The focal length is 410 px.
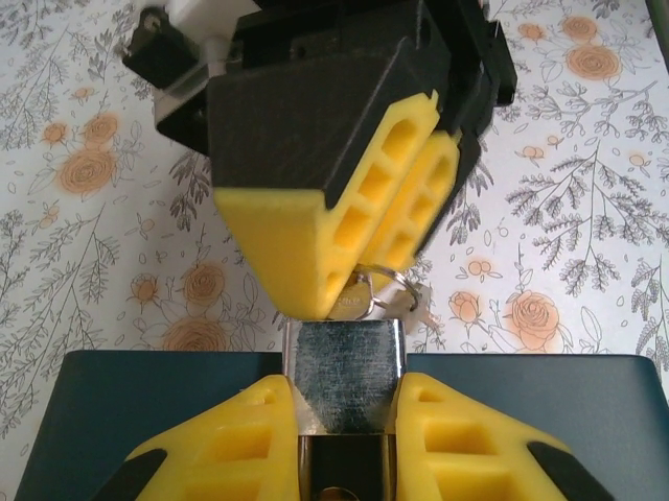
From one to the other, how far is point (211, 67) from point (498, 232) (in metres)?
0.193

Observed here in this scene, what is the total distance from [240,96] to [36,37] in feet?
1.399

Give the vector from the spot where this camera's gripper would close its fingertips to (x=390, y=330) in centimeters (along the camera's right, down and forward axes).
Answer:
(1.0, -1.6, 0.1)

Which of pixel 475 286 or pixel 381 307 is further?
pixel 475 286

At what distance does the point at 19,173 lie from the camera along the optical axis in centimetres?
31.2

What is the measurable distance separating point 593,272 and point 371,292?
197mm

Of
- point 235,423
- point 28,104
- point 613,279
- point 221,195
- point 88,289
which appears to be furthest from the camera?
point 28,104

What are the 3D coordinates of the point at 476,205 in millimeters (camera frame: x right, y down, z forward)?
(91, -30, 268)

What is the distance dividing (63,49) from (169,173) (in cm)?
20.1

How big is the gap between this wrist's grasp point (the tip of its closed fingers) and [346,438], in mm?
9

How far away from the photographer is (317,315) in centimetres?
10.1

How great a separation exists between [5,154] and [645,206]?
46.9 centimetres

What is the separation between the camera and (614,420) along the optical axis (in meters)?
0.096

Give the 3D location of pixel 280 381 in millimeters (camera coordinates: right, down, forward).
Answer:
(-12, 28, 87)

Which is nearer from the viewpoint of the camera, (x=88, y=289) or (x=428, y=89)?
(x=428, y=89)

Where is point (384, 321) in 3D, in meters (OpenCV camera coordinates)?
(0.011, 0.017, 0.096)

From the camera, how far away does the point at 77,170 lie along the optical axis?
1.012ft

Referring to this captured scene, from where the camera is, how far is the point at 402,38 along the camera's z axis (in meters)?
0.086

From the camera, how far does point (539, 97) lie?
0.305 m

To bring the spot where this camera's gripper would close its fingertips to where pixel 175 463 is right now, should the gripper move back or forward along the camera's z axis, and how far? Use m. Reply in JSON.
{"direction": "back", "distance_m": 0.034}

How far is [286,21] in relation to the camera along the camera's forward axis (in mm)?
109

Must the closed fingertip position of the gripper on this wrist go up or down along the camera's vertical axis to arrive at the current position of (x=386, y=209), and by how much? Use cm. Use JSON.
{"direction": "up", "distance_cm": 4.4}

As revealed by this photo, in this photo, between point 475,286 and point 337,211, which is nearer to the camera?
point 337,211

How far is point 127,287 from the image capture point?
0.261 metres

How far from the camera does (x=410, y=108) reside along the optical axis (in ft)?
0.286

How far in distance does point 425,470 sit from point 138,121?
1.143 feet

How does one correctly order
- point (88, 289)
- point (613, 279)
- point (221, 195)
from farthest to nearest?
point (88, 289), point (613, 279), point (221, 195)
